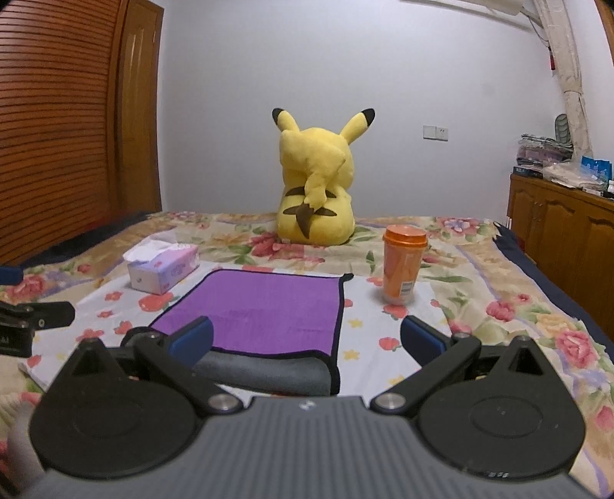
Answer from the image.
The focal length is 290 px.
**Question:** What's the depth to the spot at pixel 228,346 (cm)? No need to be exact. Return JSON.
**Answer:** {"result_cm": 38}

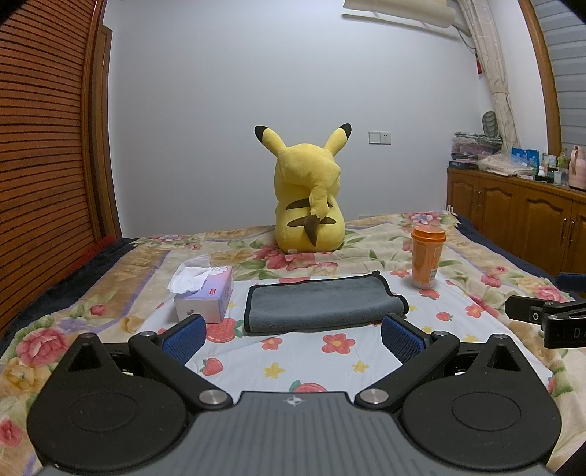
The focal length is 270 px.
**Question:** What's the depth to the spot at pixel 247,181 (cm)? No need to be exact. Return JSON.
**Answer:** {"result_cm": 182}

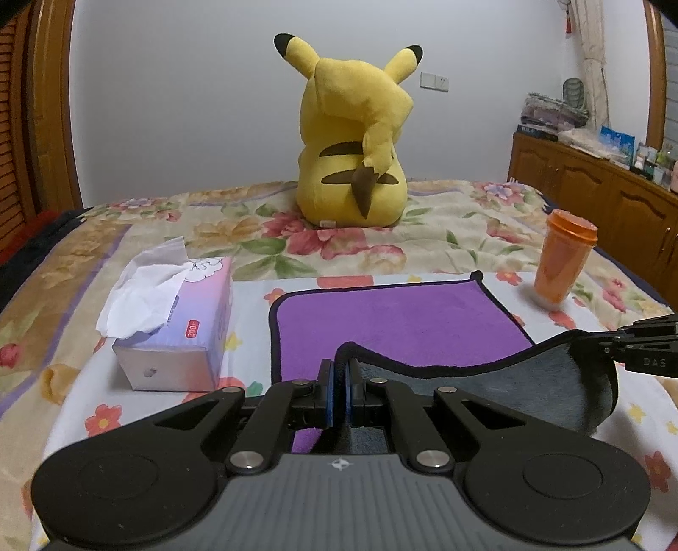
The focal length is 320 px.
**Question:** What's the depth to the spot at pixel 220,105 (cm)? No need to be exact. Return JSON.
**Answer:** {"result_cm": 126}

